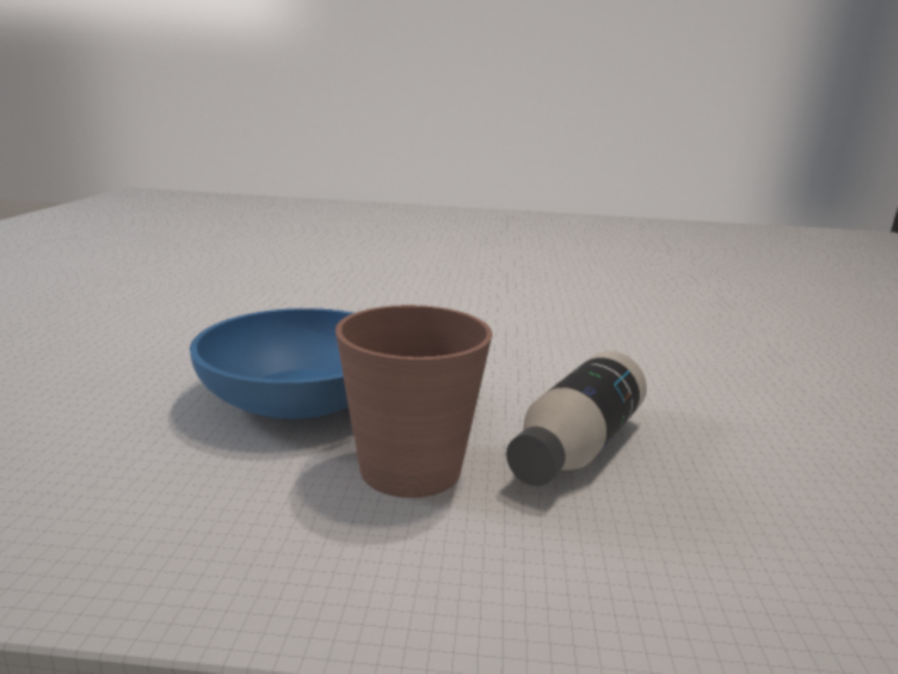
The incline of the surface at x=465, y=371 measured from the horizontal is 82°.
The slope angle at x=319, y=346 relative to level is 45°.
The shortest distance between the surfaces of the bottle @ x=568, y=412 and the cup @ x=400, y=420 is 2.3cm.
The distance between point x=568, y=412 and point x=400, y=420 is 10.0cm.
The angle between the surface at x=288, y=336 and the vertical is 33°.
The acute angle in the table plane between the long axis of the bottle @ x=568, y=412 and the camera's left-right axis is 57°.
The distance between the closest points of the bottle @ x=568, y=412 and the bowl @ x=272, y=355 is 9.6cm.
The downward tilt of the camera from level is 21°.
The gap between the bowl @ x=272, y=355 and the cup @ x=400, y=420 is 1.3cm.
